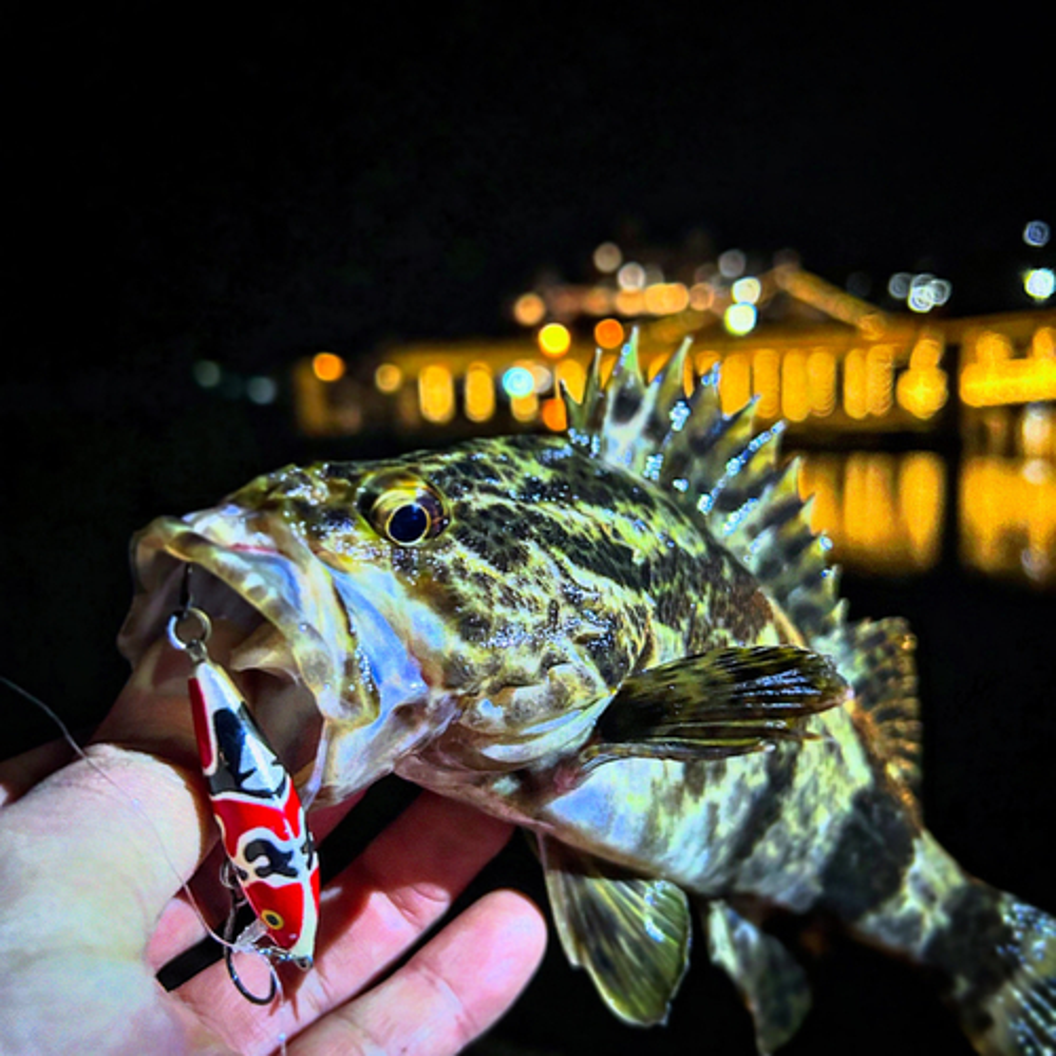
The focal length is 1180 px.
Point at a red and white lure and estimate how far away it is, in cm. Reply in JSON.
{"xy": [250, 812], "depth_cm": 16.6}
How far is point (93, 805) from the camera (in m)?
0.167
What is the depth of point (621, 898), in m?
0.231
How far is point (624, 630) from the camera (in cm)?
20.0
